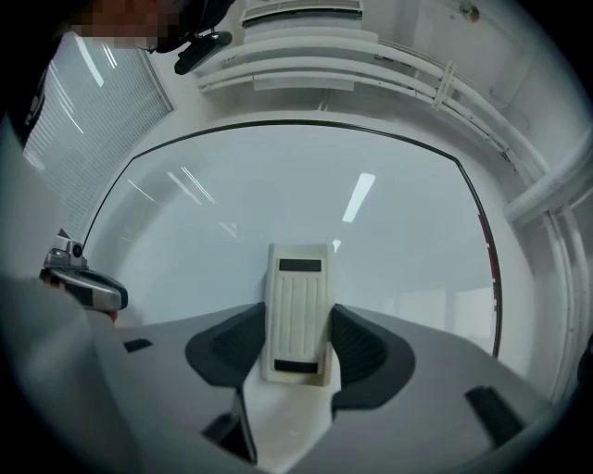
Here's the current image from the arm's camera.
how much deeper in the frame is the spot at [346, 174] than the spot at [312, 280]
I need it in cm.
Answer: 8.9 centimeters
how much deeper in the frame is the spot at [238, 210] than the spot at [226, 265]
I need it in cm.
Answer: 2.8 centimeters
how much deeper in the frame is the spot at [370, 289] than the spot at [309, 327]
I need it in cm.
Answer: 3.5 centimeters
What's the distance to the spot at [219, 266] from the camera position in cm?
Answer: 14.6 centimeters
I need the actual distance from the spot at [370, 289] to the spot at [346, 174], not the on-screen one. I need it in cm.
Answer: 15.3 centimeters
